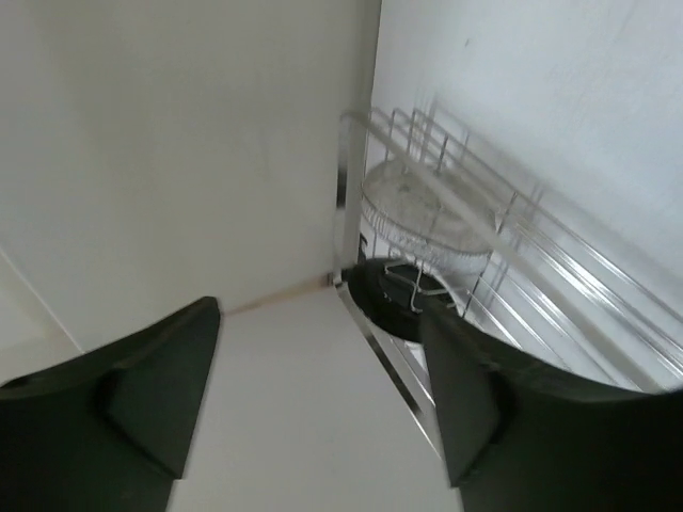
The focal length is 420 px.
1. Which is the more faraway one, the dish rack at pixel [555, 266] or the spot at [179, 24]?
It's the spot at [179, 24].
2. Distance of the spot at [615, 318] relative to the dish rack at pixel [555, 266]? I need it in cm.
6.7 centimeters or so.
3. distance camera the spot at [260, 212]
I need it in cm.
Close to 69.1 centimeters.
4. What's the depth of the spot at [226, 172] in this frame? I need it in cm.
It's roughly 61.0 centimeters from the lens.
